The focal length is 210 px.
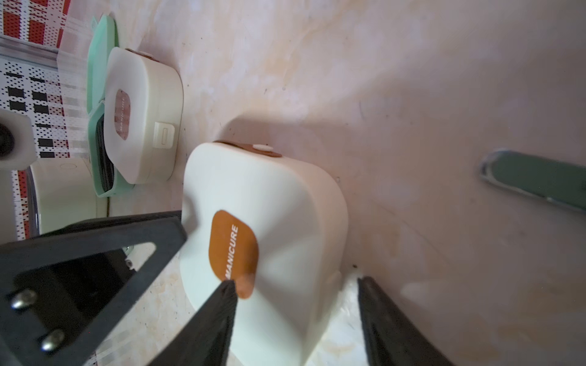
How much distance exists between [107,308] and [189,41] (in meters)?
0.190

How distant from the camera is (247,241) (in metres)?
0.107

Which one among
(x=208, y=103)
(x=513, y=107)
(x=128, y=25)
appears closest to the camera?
(x=513, y=107)

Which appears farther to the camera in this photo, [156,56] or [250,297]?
[156,56]

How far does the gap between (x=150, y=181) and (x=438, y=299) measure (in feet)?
0.757

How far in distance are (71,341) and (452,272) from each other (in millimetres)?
182

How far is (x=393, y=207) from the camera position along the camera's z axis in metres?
0.094

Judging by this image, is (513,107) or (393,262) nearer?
(513,107)

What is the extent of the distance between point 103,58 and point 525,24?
441mm

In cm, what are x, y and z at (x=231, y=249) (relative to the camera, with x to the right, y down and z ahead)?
(-3.5, 3.6, 11.4)

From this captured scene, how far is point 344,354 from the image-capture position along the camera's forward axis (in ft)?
0.363

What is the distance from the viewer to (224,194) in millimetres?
115

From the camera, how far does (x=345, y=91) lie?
103mm

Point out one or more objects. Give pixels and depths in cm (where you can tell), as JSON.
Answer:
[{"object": "green-handled clipper", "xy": [533, 180], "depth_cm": 6.6}, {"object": "open mint green case", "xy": [101, 94]}]

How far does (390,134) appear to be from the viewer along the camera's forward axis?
0.305ft

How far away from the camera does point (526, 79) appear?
6.9 centimetres

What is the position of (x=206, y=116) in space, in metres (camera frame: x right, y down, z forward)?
(-0.071, -0.050, 0.170)

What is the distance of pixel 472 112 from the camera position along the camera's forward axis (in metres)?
0.077
